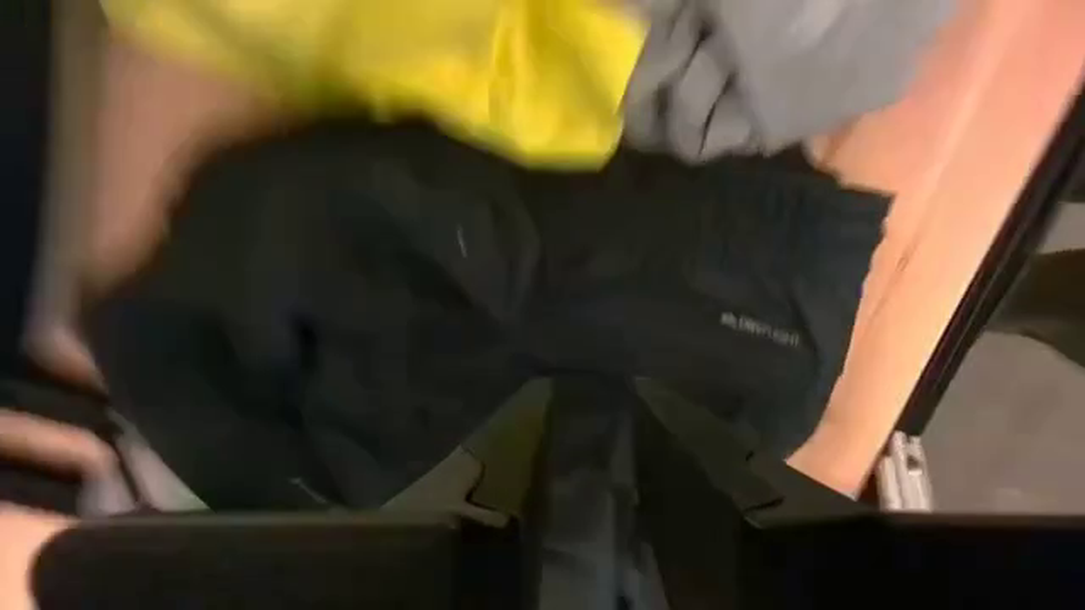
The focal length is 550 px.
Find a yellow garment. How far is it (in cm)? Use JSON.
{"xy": [511, 68], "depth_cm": 23.4}
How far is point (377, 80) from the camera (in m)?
0.237
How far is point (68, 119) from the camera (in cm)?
26.1
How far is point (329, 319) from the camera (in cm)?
25.6
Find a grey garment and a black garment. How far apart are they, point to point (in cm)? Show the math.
Grey garment: at (763, 70), depth ≈ 23.0 cm
Black garment: at (385, 273), depth ≈ 25.9 cm
Gap across the image ≈ 18.8 cm
Depth gap = 25.9 - 23.0 = 2.9 cm
Straight-line distance = √(gap across the image² + depth gap²) = √(18.8² + 2.9²) = 19.0 cm
